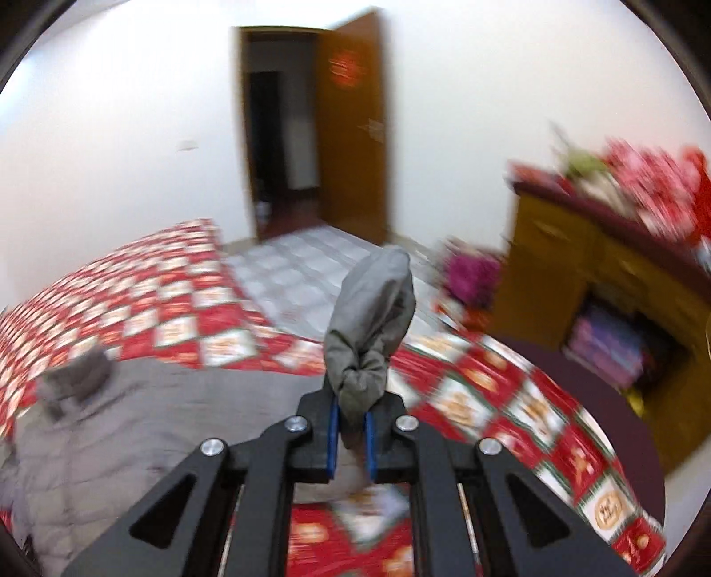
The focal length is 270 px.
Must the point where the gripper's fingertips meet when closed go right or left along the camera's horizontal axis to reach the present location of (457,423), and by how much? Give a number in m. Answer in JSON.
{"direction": "right", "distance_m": 0.126}

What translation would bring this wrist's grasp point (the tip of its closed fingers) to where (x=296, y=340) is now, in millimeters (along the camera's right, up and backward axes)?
(-89, -30, -336)

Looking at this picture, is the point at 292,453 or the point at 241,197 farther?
the point at 241,197

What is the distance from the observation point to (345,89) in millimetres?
1674

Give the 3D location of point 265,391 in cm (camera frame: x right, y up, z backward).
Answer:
(-9.9, -10.6, -30.5)

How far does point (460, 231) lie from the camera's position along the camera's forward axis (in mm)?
1519

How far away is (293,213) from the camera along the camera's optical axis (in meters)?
3.129

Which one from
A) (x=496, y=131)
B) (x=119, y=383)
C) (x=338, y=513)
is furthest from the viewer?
(x=496, y=131)

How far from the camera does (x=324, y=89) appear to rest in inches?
72.83

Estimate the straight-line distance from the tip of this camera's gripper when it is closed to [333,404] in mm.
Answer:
34

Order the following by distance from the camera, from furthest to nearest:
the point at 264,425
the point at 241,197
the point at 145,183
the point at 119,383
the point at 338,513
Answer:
the point at 241,197
the point at 145,183
the point at 119,383
the point at 264,425
the point at 338,513

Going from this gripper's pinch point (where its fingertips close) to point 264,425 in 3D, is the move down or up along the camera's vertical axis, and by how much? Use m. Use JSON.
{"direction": "down", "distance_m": 0.097}

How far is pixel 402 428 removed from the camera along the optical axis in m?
0.078

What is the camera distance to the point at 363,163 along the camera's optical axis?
1932 mm

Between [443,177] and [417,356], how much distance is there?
1.467 meters

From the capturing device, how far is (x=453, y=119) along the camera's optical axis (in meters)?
1.201

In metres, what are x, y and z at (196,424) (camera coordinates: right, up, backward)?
(-0.179, -0.145, -0.263)

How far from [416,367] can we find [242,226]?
221.9cm

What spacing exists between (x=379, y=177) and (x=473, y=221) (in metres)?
0.819

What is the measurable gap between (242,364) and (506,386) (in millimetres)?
385

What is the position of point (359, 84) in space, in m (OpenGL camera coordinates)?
(0.088, 1.631, -1.549)

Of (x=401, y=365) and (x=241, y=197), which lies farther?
(x=241, y=197)

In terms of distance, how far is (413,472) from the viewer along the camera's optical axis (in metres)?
0.067

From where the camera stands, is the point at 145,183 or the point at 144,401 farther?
the point at 145,183

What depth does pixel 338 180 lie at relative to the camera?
2.289 meters

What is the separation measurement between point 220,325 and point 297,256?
65.96 inches

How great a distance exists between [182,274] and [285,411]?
56.6 cm
